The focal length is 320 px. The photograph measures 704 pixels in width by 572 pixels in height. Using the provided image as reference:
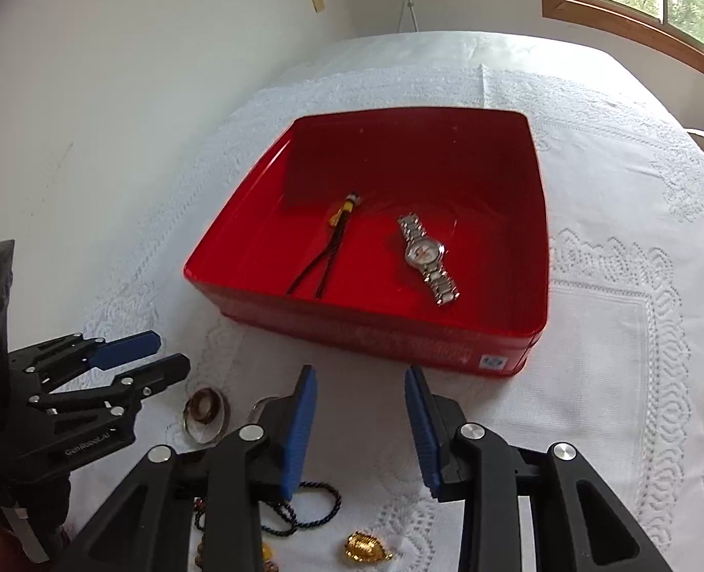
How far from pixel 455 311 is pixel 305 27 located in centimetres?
117.9

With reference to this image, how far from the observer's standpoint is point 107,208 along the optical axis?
446 mm

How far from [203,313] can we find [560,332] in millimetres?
306

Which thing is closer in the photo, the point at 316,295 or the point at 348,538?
the point at 348,538

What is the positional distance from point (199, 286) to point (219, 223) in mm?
63

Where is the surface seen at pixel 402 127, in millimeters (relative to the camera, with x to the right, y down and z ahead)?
(50, -161, 288)

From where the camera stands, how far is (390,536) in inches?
5.59

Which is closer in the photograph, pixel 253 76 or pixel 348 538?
pixel 348 538

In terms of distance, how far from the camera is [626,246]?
196mm

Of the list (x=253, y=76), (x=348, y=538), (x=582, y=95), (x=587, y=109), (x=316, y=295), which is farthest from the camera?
(x=253, y=76)

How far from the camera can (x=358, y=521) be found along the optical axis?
0.152 metres

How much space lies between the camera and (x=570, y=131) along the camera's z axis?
298 millimetres

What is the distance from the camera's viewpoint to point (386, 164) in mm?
322

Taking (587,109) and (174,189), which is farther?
(174,189)

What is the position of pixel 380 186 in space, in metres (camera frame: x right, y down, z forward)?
(0.029, -0.103, 0.313)

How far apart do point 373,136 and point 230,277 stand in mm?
204

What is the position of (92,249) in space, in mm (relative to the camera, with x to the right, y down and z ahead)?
(-479, -71, 431)

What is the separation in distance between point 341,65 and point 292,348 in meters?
0.709

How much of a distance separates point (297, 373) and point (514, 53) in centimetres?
78.1

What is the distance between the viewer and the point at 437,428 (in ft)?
0.243

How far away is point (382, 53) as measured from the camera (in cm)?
62.6

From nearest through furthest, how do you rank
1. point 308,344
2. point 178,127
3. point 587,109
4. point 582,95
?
point 308,344
point 587,109
point 582,95
point 178,127

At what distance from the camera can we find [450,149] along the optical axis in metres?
0.288
